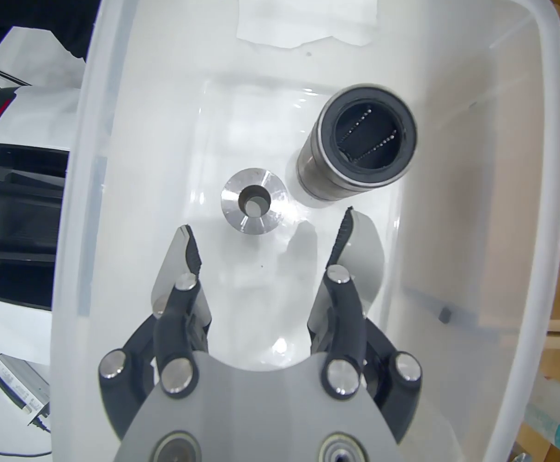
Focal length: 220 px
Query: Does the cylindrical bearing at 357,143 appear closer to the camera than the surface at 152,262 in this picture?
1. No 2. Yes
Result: 2
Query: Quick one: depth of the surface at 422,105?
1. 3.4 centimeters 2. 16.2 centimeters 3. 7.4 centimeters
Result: 2
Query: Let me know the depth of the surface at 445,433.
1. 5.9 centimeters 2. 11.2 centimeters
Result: 2
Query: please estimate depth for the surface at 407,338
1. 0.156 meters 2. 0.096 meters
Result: 1
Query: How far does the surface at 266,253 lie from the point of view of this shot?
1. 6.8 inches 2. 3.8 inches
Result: 1
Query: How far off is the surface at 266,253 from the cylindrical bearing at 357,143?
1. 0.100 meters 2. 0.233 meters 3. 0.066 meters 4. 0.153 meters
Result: 1
